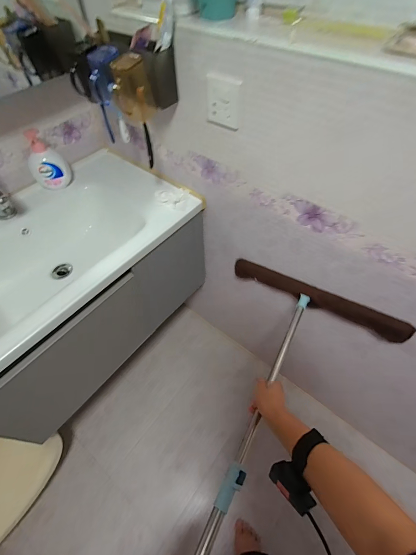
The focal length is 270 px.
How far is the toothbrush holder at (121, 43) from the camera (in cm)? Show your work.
Edges: (70, 70), (176, 81)
Real span ≈ 24.7 cm
Span in the image = √((176 - 70)² + (81 - 70)²) = 107 px
Distance from the camera = focal length · real span / span in the image = 270 · 24.7 / 107 = 62.3 cm
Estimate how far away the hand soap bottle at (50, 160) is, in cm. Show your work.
Edges: (24, 133), (71, 182)
Real span ≈ 20.0 cm
Span in the image = √((71 - 24)² + (182 - 133)²) = 68 px
Distance from the camera = focal length · real span / span in the image = 270 · 20.0 / 68 = 79.4 cm
